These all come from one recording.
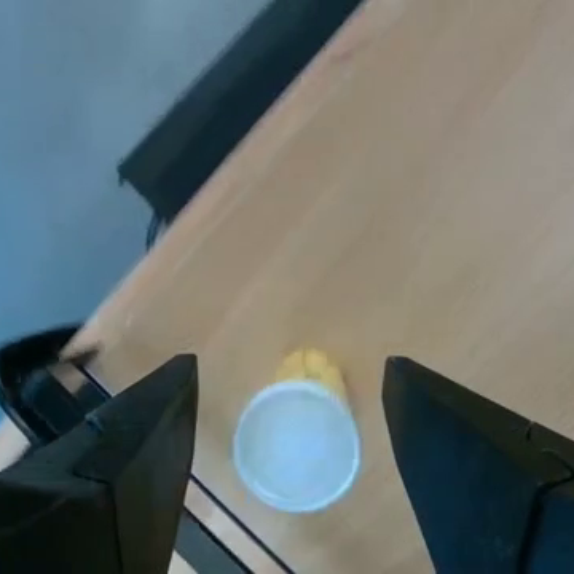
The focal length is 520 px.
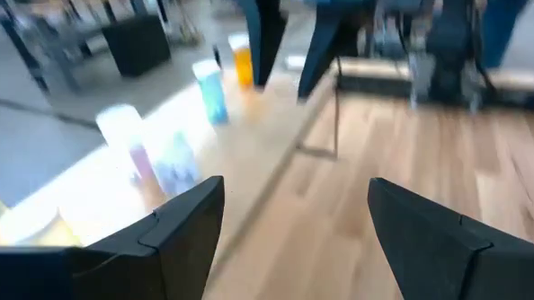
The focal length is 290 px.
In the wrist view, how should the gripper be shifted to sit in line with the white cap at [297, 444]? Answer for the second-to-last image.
left 0.1 cm and down 1.3 cm

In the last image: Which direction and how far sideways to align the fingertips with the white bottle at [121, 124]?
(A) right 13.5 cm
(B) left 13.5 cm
(B)

